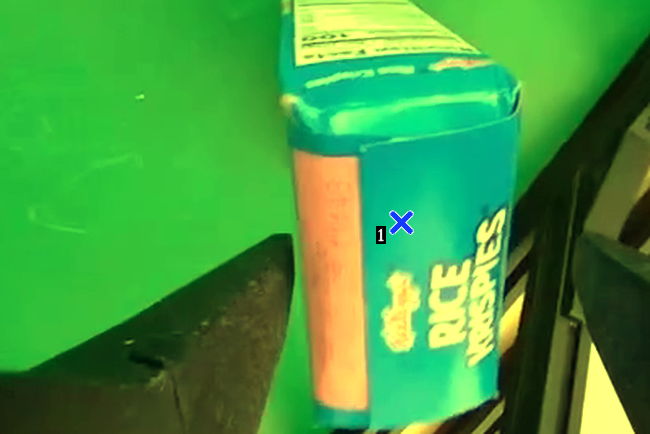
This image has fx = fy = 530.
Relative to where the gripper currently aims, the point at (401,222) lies 0.9 cm left and 1.3 cm up.
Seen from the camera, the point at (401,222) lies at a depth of 9.8 cm.
